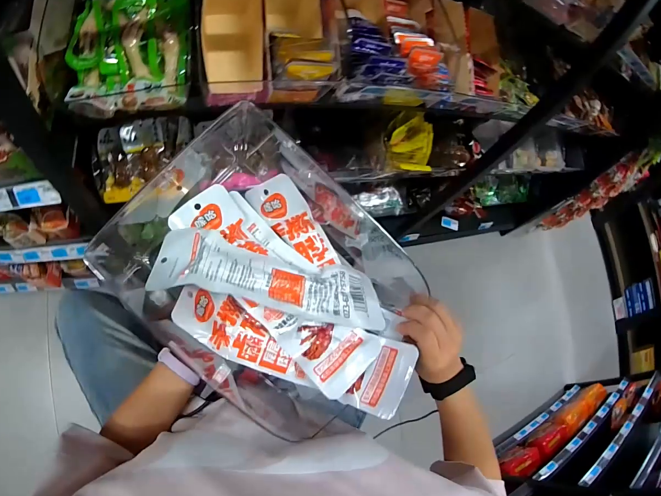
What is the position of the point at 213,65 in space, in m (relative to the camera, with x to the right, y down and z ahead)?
(-0.169, -0.282, 0.441)

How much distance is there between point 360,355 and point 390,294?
0.381 ft

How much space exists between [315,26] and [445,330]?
17.53 inches

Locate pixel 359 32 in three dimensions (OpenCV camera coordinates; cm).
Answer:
(6.1, -32.3, 43.9)

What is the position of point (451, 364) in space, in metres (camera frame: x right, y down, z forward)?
(0.145, 0.133, 0.356)

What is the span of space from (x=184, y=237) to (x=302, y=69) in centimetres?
24.5

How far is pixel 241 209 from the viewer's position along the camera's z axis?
0.376 metres

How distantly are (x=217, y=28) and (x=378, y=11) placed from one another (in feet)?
0.880

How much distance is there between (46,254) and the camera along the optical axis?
1.779 ft

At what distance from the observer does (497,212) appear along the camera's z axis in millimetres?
1224

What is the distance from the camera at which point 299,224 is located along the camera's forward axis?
37.0 cm

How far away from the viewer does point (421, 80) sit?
1.511ft

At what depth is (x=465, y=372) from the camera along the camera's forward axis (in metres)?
0.385

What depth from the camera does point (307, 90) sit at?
0.439 metres

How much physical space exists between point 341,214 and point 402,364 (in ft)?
0.586

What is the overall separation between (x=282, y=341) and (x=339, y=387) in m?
0.077

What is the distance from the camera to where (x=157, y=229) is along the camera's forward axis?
0.344 m

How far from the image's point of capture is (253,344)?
339mm
